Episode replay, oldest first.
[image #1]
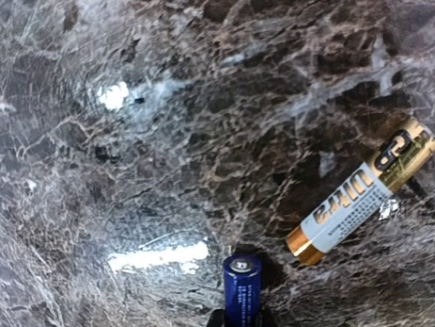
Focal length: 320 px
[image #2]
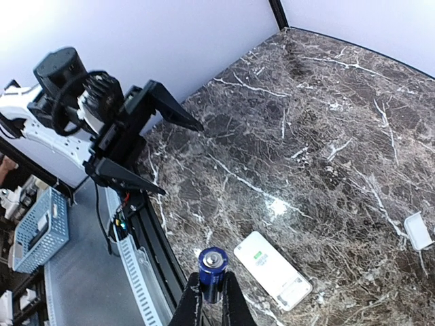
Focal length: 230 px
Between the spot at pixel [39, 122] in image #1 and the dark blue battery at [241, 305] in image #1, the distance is 0.081 m.
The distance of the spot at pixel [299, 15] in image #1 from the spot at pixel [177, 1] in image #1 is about 0.029 m.
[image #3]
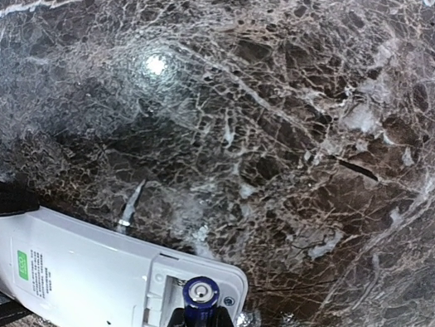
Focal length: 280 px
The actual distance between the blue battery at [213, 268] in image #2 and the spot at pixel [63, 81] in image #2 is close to 0.267 m.
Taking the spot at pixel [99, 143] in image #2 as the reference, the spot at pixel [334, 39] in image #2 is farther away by 0.324 m.
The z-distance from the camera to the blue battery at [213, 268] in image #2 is 0.075 m.
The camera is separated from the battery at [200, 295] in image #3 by 0.073 m.
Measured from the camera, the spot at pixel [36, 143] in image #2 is 0.595 m away.
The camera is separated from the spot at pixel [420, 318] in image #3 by 0.093 m.
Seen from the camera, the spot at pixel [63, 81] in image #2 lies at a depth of 0.226 m.
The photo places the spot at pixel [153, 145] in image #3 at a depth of 0.110 m.
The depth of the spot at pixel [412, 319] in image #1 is 0.084 m.
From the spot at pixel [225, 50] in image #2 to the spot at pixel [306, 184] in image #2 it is 0.565 m.
